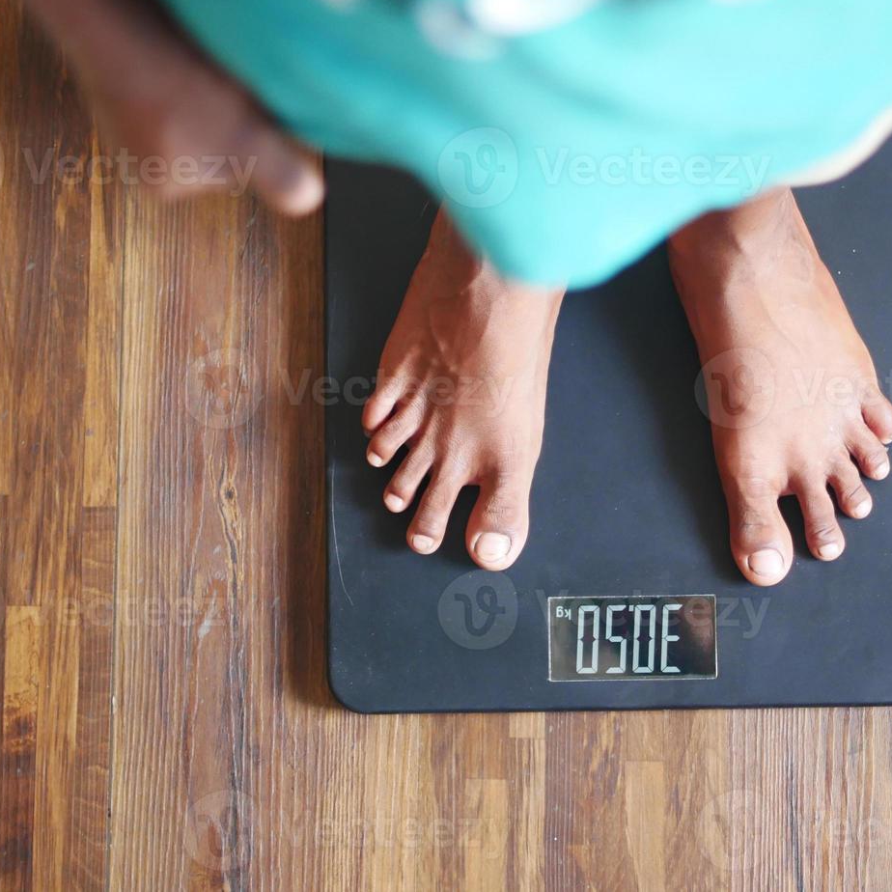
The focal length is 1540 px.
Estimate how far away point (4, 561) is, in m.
0.739
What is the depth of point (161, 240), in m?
0.748
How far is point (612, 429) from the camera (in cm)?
71.5
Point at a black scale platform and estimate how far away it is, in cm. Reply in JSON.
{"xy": [633, 496], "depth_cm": 71.2}
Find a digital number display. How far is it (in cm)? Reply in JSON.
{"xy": [630, 638], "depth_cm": 71.2}
